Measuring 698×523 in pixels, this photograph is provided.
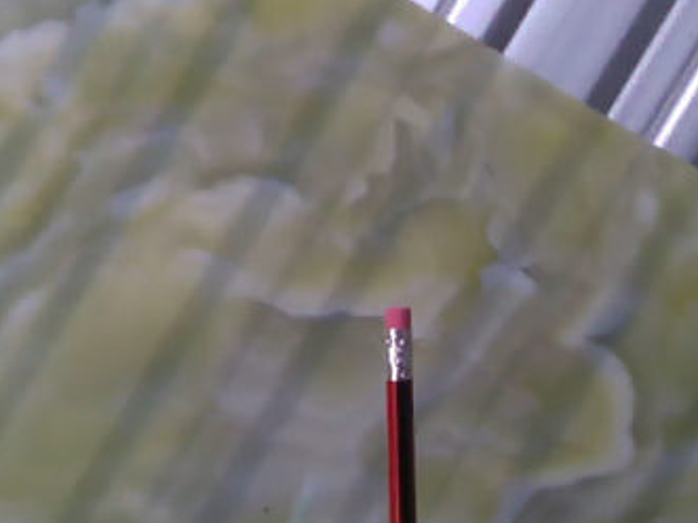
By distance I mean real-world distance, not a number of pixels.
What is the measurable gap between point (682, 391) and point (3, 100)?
241 millimetres

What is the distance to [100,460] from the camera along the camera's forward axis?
0.320 metres

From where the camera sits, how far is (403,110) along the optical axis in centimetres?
31.2

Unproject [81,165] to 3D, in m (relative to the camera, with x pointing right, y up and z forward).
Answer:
(-0.087, 0.031, 0.322)

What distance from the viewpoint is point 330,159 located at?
0.314 metres

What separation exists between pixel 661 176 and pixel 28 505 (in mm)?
234

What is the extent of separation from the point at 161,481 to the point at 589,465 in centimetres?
14.1

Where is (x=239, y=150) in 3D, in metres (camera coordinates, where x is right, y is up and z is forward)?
(-0.036, 0.036, 0.317)

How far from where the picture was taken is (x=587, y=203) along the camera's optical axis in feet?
1.002

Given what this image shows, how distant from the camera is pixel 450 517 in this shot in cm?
30.8

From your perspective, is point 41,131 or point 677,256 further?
point 41,131

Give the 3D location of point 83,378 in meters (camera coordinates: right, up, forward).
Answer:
(-0.087, -0.039, 0.321)

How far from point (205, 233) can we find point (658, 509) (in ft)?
0.570

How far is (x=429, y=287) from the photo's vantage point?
0.310 meters

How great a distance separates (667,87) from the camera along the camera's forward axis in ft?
1.002

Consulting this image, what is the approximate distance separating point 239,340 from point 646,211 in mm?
140

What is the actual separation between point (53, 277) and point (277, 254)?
0.074 metres

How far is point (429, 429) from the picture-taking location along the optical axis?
30.9 centimetres

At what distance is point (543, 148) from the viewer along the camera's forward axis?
0.307 metres
